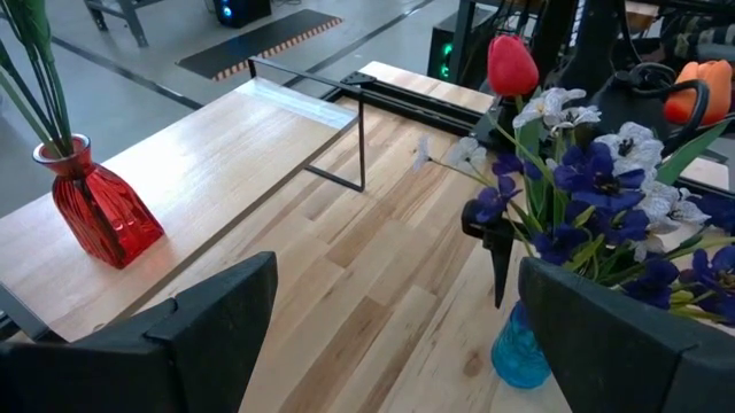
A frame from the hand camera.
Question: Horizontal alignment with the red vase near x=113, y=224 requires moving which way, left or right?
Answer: left

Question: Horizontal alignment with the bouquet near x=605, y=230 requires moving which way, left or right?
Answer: right

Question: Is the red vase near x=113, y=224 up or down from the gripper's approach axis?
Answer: down

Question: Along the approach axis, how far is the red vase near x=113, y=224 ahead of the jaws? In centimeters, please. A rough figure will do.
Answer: 19

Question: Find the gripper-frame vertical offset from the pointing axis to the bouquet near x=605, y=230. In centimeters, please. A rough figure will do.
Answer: down: 3

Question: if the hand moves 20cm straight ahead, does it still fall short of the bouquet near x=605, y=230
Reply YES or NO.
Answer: NO

